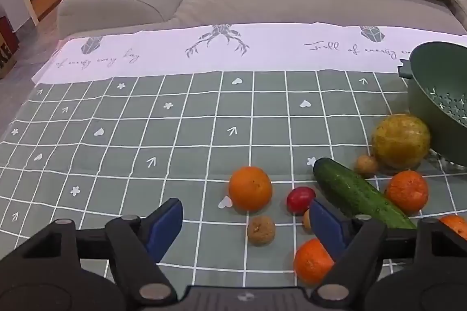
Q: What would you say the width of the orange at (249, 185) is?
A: Maybe 4.4 centimetres.
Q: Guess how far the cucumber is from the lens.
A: It's roughly 28.6 centimetres from the lens.
